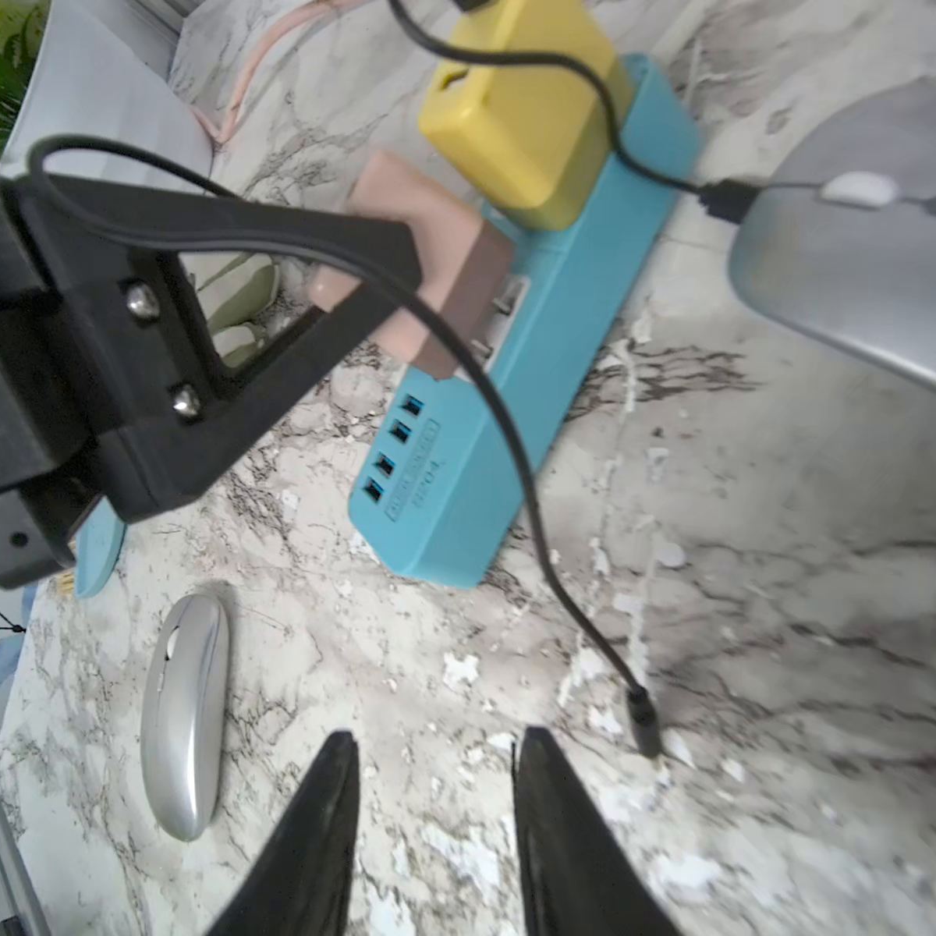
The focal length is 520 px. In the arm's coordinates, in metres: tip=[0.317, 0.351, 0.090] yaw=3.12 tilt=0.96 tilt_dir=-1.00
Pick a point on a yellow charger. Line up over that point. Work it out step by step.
Yellow charger: pixel (515, 125)
Going straight down, the gripper lands at: (595, 713)
Offset right in the image: about 0.020 m, after correcting for the viewing angle (in raw pixels, the point is left of the landing spot)
Offset up in the image: about 0.130 m
Image right, in the arm's axes = (cos(yaw), sin(yaw)) = (cos(3.12), sin(3.12)) = (-1.000, 0.022)
Image up, in the arm's axes = (-sin(yaw), cos(yaw)) = (-0.022, -1.000)
Move = offset right * image right + offset up * image up = 0.020 * (-1.000, 0.022) + 0.130 * (-0.022, -1.000) = (-0.023, -0.130) m
Goal = tip + move = (0.317, 0.351) + (-0.023, -0.130) = (0.294, 0.221) m
Distance to move = sqrt((-0.023)^2 + (-0.130)^2) = 0.132 m
Lined up before the move (within 0.02 m)? 0.132 >= 0.02, so no
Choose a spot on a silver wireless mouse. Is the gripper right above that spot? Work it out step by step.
Silver wireless mouse: pixel (187, 671)
Going straight down, the gripper lands at: (595, 713)
Offset right in the image: about -0.202 m
Offset up in the image: about 0.003 m
Image right, in the arm's axes = (cos(yaw), sin(yaw)) = (cos(3.12), sin(3.12)) = (-1.000, 0.022)
Image up, in the arm's axes = (-sin(yaw), cos(yaw)) = (-0.022, -1.000)
Move = offset right * image right + offset up * image up = -0.202 * (-1.000, 0.022) + 0.003 * (-0.022, -1.000) = (0.202, -0.007) m
Goal = tip + move = (0.317, 0.351) + (0.202, -0.007) = (0.519, 0.344) m
Distance to move = sqrt(0.202^2 + (-0.007)^2) = 0.202 m
Lined up (within 0.02 m)? 0.202 >= 0.02, so no
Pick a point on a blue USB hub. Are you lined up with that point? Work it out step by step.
Blue USB hub: pixel (437, 495)
Going straight down, the gripper lands at: (595, 713)
Offset right in the image: about -0.030 m
Offset up in the image: about 0.059 m
Image right, in the arm's axes = (cos(yaw), sin(yaw)) = (cos(3.12), sin(3.12)) = (-1.000, 0.022)
Image up, in the arm's axes = (-sin(yaw), cos(yaw)) = (-0.022, -1.000)
Move = offset right * image right + offset up * image up = -0.030 * (-1.000, 0.022) + 0.059 * (-0.022, -1.000) = (0.029, -0.060) m
Goal = tip + move = (0.317, 0.351) + (0.029, -0.060) = (0.346, 0.291) m
Distance to move = sqrt(0.029^2 + (-0.060)^2) = 0.067 m
Lined up (within 0.02 m)? 0.067 >= 0.02, so no
